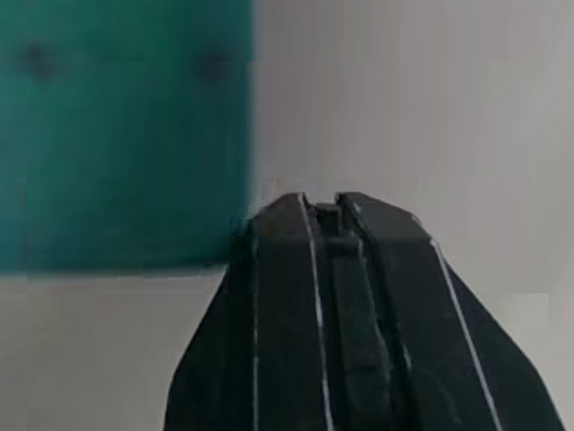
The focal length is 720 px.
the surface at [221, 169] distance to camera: 8.8 cm
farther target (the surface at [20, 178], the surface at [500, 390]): the surface at [20, 178]
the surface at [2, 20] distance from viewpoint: 8.3 cm
